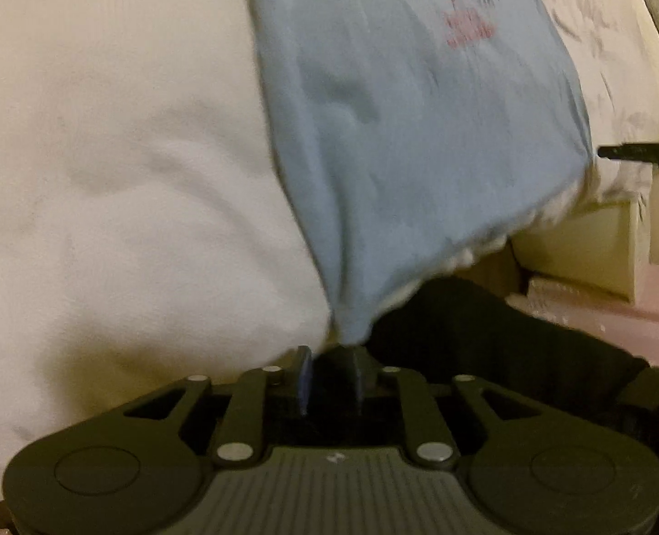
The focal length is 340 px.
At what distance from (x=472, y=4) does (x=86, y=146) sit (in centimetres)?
31.5

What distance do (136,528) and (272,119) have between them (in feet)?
0.545

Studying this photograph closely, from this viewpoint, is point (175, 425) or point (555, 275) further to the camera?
point (555, 275)

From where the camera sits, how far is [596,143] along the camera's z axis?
0.400m

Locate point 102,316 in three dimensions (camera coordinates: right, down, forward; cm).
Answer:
(-10.5, 2.2, 13.0)

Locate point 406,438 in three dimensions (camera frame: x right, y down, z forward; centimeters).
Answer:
(1.6, 3.6, 6.3)

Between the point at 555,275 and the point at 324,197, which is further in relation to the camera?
the point at 555,275

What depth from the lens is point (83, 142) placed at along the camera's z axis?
0.117m

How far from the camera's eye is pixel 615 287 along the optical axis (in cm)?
84.0

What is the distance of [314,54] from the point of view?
0.514 feet

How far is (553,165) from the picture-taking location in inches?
11.62

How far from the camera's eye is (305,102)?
160mm

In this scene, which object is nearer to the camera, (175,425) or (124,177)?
(175,425)

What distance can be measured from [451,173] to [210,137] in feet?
0.514

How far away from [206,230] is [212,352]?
0.060m

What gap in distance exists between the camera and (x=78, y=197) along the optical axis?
120 millimetres

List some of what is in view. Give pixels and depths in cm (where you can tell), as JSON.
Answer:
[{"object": "white duvet", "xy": [128, 187], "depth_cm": 13.1}, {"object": "pinkish floor", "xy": [639, 314]}, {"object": "light blue shirt", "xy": [410, 132], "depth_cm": 19.4}]

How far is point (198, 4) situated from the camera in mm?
129
